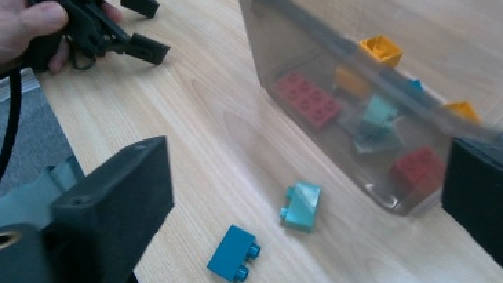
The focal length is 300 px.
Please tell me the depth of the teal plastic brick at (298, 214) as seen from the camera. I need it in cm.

21.0 cm.

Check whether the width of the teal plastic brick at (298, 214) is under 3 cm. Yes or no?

Yes.

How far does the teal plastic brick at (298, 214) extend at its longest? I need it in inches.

1.3 in.

